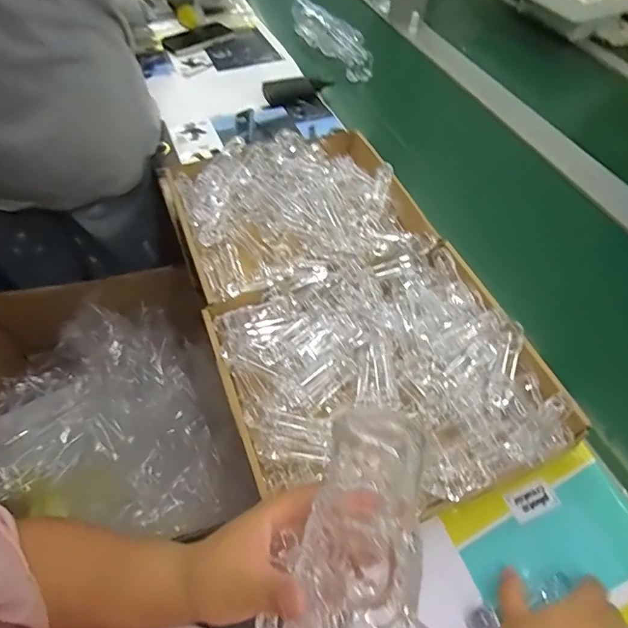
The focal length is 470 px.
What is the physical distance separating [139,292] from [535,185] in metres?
0.73

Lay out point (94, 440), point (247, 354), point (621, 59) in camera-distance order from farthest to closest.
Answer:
point (621, 59) → point (94, 440) → point (247, 354)

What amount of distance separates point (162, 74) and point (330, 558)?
95.4 centimetres

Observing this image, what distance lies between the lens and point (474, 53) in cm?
132.4

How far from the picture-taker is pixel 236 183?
649 millimetres

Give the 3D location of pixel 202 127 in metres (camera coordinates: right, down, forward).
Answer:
(-0.196, -0.329, 0.817)

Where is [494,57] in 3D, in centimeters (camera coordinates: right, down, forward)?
(50.4, -71.8, 129.1)

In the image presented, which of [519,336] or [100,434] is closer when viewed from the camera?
[519,336]

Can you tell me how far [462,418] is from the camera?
0.44 metres

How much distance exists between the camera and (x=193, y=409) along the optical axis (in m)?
0.74

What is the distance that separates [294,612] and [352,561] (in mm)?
41

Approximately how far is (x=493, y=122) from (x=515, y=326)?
510 millimetres

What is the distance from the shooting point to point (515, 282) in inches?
36.33

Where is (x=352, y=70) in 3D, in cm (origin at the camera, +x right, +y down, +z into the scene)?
(7.9, -49.6, 94.1)

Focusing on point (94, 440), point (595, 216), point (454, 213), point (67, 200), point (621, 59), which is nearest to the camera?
point (94, 440)

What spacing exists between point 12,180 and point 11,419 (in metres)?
0.38

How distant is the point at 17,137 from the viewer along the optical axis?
639mm

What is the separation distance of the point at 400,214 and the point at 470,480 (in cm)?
37.3

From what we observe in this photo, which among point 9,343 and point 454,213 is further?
point 454,213

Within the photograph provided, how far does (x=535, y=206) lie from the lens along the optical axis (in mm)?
869

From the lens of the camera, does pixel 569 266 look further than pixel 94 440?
Yes

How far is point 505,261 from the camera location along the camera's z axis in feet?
3.03

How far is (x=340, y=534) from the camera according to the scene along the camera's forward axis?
0.26 meters
